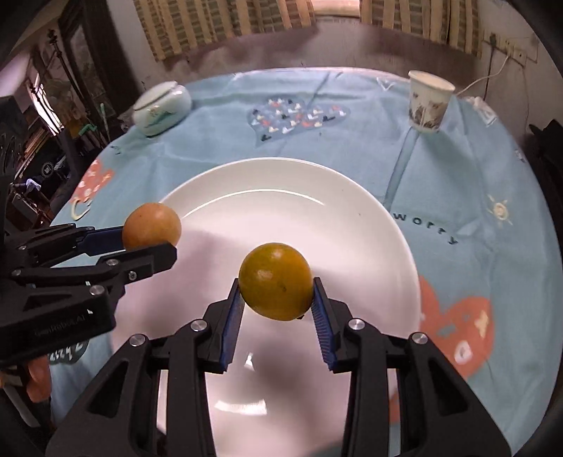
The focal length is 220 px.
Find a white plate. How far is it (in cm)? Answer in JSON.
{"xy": [278, 402], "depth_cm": 11.7}
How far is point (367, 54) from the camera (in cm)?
60.9
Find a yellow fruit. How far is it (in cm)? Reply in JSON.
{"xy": [274, 275], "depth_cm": 9.8}
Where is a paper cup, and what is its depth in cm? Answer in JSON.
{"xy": [431, 92], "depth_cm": 18.8}
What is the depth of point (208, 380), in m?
0.132
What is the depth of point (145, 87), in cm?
105.3
